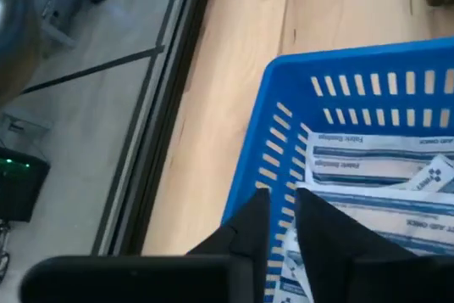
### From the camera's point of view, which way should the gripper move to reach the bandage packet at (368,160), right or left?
Right.

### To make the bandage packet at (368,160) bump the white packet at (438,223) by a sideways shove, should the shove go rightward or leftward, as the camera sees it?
Rightward.

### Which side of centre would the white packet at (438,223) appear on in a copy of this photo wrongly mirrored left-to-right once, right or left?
Left.

